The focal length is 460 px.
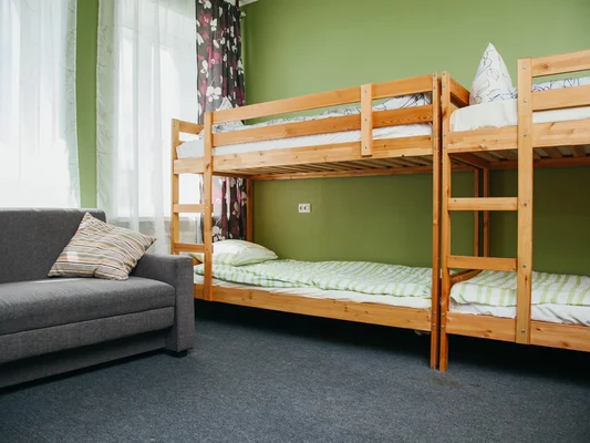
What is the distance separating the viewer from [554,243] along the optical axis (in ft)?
10.0

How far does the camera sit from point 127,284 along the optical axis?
7.86ft

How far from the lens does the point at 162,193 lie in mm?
3623

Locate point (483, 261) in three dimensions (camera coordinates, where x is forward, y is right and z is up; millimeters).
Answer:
(2227, 908, -195)

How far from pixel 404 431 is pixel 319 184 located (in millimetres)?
2620

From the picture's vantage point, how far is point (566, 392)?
2033 mm

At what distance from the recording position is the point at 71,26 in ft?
10.3

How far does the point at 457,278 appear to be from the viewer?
2.52 m

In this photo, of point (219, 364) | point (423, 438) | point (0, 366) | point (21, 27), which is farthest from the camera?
point (21, 27)

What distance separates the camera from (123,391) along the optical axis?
2.03 metres

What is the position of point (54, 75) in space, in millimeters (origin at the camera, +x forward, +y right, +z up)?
(3063, -1611, 976)

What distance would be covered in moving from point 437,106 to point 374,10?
184 centimetres

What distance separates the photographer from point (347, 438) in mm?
1610

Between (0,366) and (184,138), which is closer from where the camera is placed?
(0,366)

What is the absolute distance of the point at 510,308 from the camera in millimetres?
2173

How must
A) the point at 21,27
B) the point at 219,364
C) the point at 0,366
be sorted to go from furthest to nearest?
the point at 21,27 → the point at 219,364 → the point at 0,366

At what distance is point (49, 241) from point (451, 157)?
2292 millimetres

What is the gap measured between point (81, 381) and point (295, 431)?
111 centimetres

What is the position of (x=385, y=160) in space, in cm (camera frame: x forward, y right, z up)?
(288, 57, 38)

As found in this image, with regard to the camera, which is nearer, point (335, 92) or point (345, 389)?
point (345, 389)

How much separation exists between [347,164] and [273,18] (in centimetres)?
208

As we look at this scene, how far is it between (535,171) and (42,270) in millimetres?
3116

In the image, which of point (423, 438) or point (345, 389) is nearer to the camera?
point (423, 438)
